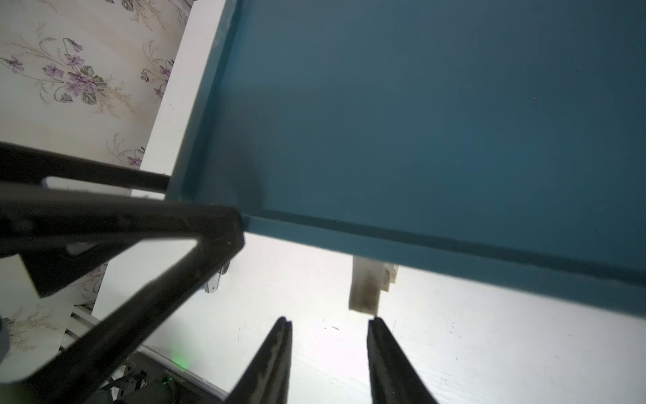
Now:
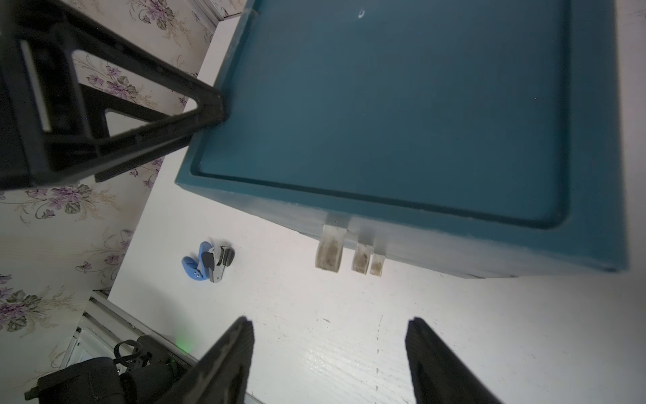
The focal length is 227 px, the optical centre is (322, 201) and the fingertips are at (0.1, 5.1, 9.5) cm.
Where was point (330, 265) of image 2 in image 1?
[368, 308]
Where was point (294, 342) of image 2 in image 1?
[302, 353]
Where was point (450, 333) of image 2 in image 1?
[467, 335]
